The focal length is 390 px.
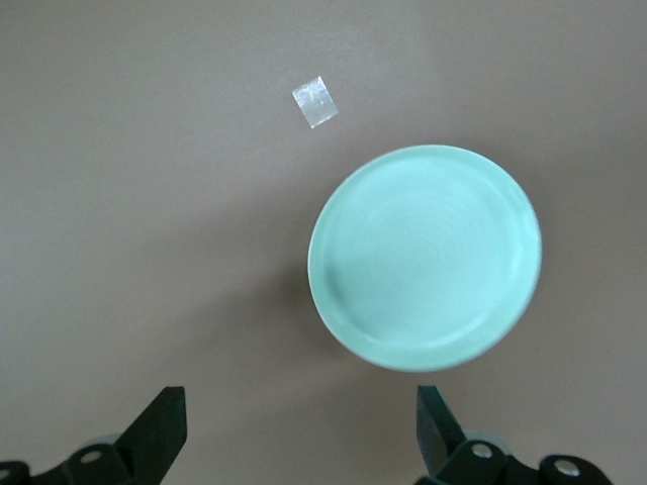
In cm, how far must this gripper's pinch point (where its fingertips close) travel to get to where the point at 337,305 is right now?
15.6

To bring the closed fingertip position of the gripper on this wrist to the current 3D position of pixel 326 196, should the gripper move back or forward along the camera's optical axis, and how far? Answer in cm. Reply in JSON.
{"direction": "forward", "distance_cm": 14.0}

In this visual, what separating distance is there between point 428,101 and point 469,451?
248 mm

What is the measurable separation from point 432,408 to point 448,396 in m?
0.247

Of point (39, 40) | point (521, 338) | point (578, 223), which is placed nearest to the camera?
point (39, 40)

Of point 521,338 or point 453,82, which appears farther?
point 521,338

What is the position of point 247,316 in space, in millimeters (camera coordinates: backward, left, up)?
(-325, 66, -58)

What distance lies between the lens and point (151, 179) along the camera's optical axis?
29.4 cm

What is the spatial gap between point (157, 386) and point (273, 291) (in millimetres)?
134

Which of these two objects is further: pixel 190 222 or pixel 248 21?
pixel 190 222

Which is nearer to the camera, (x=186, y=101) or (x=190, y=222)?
(x=186, y=101)

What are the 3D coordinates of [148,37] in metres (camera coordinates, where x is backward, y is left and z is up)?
(-0.270, 0.124, 0.145)

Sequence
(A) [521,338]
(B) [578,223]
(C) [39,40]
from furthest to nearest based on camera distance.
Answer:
(A) [521,338]
(B) [578,223]
(C) [39,40]

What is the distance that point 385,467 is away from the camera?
36.6cm

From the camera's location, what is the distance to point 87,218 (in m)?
0.299

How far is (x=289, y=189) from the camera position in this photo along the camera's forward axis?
0.301 m

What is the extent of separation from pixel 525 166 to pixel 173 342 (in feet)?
1.044

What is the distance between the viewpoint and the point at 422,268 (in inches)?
12.55

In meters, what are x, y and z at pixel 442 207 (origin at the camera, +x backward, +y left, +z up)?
(-0.305, -0.090, 0.031)

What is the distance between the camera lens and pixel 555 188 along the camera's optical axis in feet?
1.014

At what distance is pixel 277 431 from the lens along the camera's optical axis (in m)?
0.353

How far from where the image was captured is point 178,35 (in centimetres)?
27.0

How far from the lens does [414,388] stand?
348 mm

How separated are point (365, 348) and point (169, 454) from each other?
0.213 meters

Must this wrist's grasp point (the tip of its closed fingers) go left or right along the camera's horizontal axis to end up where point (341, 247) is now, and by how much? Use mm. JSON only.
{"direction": "right", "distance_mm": 22}

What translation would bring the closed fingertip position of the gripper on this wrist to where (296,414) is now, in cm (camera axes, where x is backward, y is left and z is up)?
(-18.5, 1.6, -8.8)

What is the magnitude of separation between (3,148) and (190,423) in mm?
264
